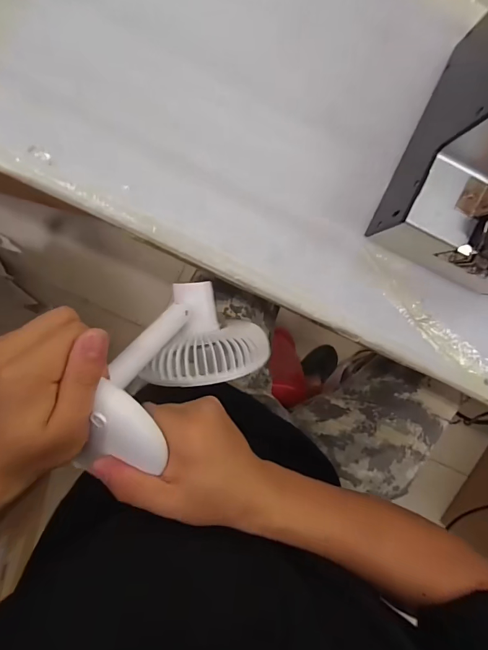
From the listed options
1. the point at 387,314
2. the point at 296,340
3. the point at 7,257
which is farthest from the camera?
the point at 296,340

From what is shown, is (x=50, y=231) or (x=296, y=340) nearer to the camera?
(x=50, y=231)

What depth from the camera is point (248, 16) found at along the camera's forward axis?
1.011ft

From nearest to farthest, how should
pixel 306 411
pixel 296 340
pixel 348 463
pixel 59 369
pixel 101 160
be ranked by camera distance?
pixel 59 369, pixel 101 160, pixel 348 463, pixel 306 411, pixel 296 340

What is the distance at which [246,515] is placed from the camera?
262 mm

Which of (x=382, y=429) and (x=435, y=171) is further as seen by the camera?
(x=382, y=429)

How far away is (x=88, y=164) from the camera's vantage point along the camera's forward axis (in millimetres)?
321

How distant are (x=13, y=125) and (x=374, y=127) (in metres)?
0.31

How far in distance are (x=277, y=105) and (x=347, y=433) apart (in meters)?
0.42

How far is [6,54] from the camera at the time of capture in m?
0.31

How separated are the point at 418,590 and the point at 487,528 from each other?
2.767ft

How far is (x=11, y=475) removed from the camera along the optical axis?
0.734ft

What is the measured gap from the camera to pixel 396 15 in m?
0.32

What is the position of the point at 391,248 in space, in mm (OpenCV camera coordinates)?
(133, -69, 338)

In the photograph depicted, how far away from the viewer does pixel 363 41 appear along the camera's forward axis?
0.32 meters

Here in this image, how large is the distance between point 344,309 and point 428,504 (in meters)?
1.19

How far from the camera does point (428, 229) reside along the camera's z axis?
0.27 m

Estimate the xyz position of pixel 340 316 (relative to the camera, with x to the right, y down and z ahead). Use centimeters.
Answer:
(9.0, -0.8, 35.0)

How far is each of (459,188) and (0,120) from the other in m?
0.37

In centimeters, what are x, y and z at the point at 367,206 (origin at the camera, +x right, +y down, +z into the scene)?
(11.0, -10.5, 33.3)

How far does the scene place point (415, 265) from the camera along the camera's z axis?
13.42 inches

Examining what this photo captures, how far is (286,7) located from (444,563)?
45.6 cm

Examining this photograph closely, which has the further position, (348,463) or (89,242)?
(89,242)
